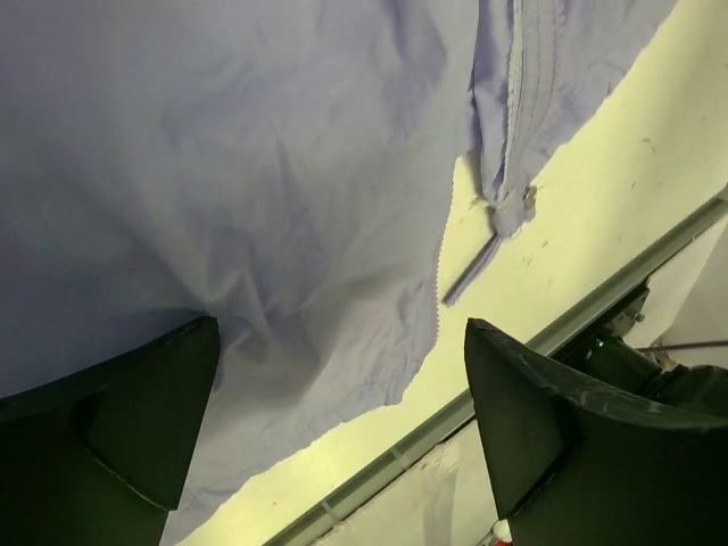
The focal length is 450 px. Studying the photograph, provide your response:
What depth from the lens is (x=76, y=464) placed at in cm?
7.6

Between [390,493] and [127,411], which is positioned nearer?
[127,411]

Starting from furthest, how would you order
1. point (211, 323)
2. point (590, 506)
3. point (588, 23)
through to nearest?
point (588, 23)
point (211, 323)
point (590, 506)

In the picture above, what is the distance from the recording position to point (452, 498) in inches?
18.11

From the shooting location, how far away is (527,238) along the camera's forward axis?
0.267 meters

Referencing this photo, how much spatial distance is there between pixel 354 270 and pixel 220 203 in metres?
0.071

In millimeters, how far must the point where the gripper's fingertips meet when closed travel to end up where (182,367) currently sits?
51

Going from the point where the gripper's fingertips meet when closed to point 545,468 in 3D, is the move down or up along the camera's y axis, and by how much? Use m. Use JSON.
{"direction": "down", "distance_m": 0.020}

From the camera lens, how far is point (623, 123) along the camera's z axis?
265mm

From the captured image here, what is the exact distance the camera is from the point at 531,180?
23.2 cm

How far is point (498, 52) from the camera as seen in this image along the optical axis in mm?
160

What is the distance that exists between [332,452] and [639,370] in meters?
0.307

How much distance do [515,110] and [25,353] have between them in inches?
7.48

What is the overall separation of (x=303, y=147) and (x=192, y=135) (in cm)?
3.4

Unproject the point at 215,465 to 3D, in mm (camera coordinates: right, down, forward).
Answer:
(-62, 84, 198)

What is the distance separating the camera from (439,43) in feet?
0.463

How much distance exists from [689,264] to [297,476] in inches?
21.72

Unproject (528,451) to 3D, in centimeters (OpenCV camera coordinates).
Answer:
(3.7, 3.7, 9.4)

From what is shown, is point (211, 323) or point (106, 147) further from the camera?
point (211, 323)

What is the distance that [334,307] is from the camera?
0.631ft

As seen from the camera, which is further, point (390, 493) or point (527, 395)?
point (390, 493)

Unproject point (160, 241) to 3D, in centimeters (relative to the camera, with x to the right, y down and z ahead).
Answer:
(-5.4, -1.0, 12.4)

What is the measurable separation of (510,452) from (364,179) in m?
0.097

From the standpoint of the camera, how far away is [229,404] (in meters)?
0.184

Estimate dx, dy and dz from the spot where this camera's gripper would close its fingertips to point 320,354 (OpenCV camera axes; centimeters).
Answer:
(-1.1, 1.8, 5.5)

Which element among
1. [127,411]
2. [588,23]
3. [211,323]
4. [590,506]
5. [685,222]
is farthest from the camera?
[685,222]

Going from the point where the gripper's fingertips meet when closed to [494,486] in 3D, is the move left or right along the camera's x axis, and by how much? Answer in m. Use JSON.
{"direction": "right", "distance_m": 0.042}
